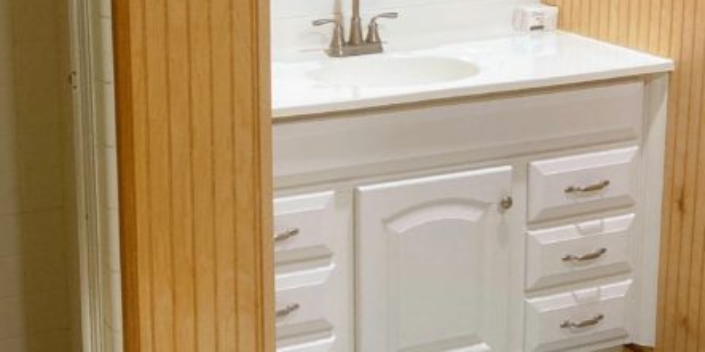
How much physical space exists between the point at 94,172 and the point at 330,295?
910mm

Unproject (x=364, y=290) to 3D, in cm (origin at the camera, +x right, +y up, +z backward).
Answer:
(3, -26, -293)

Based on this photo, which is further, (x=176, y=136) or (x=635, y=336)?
(x=635, y=336)

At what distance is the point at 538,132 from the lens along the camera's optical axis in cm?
305

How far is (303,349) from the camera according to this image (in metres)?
2.90

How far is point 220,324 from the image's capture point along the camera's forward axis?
7.28 ft

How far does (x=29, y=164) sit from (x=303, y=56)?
757mm

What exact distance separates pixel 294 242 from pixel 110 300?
0.71 m

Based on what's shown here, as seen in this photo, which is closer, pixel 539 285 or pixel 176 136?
pixel 176 136

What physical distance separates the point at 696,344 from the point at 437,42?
997 mm

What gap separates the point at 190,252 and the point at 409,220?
898mm

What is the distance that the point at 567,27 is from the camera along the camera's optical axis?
3.49 metres

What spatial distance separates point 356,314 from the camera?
116 inches

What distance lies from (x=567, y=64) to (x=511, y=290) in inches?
22.0

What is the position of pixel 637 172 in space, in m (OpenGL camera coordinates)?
(0.69, 0.01, -3.21)

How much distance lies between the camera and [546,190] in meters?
3.10

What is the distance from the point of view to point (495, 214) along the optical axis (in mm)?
3060

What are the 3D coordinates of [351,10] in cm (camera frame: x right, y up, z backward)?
(0, 42, -325)

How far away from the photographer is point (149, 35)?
2016 millimetres

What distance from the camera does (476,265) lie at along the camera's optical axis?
3075 mm

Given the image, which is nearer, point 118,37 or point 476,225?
point 118,37
